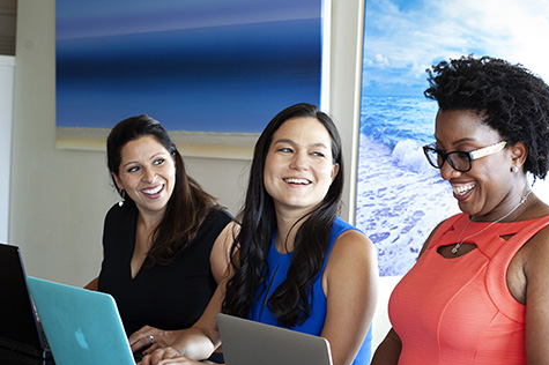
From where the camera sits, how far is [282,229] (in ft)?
7.17

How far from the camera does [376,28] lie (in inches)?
131

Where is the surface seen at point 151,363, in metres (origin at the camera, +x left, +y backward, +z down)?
(0.27, -2.03, 0.40)

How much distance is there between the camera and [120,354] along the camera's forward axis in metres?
1.86

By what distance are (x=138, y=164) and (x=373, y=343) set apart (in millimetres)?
1400

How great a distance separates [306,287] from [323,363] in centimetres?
60

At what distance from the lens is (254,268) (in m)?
2.18

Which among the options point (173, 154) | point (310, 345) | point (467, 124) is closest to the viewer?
point (310, 345)

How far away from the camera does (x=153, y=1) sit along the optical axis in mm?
4239

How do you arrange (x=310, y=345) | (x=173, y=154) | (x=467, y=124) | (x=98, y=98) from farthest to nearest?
(x=98, y=98) > (x=173, y=154) > (x=467, y=124) > (x=310, y=345)

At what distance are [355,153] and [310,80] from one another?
0.34 m

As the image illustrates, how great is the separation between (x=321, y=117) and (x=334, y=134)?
0.05m

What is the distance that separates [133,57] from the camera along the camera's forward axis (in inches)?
172

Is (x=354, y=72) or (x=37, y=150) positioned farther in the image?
(x=37, y=150)

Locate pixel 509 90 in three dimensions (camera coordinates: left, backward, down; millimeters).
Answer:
(-446, -1739, -175)

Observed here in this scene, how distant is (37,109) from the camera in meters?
5.29

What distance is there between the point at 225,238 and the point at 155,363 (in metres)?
0.59

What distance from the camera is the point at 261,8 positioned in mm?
3677

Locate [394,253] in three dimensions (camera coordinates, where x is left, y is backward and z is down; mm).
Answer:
(-449, -3422, 265)

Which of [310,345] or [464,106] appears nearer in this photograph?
[310,345]

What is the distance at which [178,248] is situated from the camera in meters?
2.53

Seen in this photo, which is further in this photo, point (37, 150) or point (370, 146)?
point (37, 150)

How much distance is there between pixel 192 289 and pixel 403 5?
144cm
